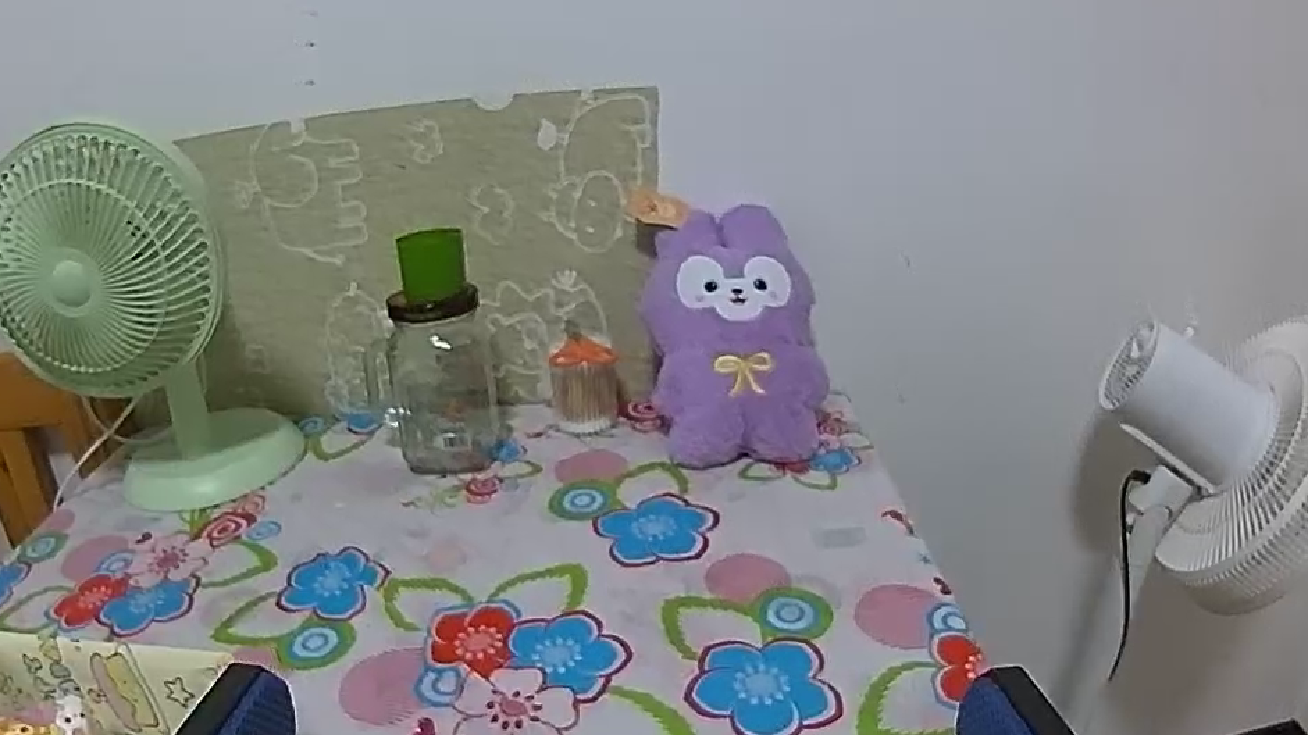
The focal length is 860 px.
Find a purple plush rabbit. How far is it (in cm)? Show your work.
Pixel: (726, 303)
Endpoints: (659, 348), (810, 327)
Span in the image = sqrt((810 - 659)^2 + (348 - 327)^2) = 152 px
Physical span ≈ 12.2 cm
Depth = focal length * physical span / span in the image = 860 * 12.2 / 152 = 69.0 cm
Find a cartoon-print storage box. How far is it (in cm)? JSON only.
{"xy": [139, 691], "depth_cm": 32.0}
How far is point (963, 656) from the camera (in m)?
0.434
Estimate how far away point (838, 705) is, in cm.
41.2
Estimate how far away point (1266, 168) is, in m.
0.692
